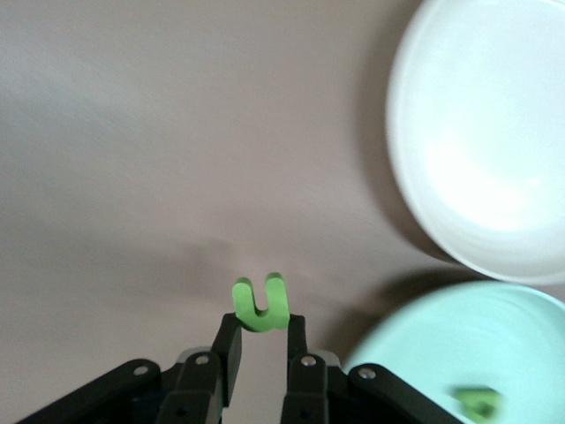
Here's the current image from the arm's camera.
In this image, the depth of the spot at pixel (347,236) is roughly 21.6 centimetres.
The distance from the camera to the spot at pixel (409,375) is 22.4 centimetres.
The 3D distance between the spot at pixel (294,16) and the spot at pixel (299,95) comes to 4.5 centimetres.
